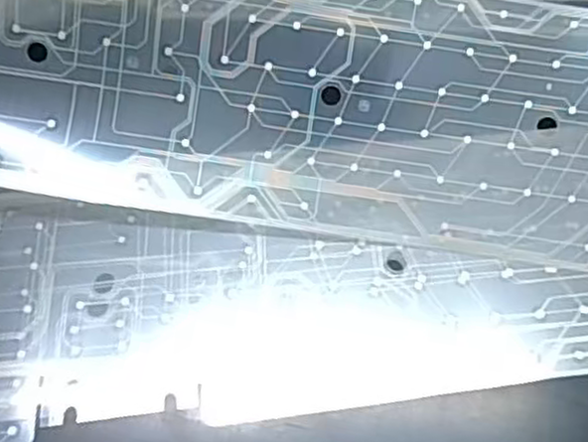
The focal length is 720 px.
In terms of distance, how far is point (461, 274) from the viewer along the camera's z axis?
0.30m

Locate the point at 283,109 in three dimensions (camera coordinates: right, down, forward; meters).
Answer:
(-0.004, -0.048, 0.308)

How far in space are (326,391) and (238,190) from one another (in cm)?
9.1

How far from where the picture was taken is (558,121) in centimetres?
29.9

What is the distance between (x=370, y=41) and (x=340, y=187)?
6.4 centimetres

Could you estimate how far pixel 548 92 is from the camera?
0.30 meters

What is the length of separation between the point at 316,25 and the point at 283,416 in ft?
0.52

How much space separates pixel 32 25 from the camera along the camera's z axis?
0.30 m

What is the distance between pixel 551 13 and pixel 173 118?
169mm

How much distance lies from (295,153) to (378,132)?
37 millimetres

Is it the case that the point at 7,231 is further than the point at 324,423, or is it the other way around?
the point at 7,231

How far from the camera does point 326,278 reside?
1.012ft

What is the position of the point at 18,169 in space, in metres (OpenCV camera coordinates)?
(-0.116, -0.023, 0.312)

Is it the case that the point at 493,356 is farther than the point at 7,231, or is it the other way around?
the point at 7,231

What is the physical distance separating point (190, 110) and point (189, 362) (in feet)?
0.34

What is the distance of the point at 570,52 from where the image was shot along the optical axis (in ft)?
0.97

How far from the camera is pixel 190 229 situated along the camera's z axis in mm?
325

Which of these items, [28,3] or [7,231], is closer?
[28,3]

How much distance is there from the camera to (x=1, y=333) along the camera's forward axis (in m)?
0.31

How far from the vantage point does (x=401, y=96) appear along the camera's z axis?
0.993 ft

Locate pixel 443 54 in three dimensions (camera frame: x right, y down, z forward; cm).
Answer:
(6.4, -7.2, 30.0)
